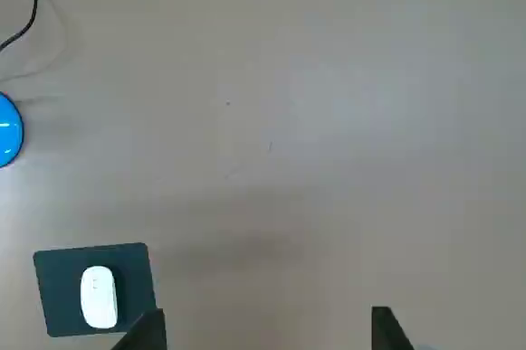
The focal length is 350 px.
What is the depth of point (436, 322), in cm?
62.1
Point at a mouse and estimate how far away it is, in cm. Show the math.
Pixel: (97, 280)
Edge pixels: (99, 266), (99, 328)
Size in pixels = 328 - 266 = 62 px
Actual size ~ 11.1 cm
Distance from the camera = focal length * actual size / size in pixels = 350 * 11.1 / 62 = 62.7 cm
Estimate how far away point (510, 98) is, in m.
0.57
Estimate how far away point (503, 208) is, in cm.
59.0
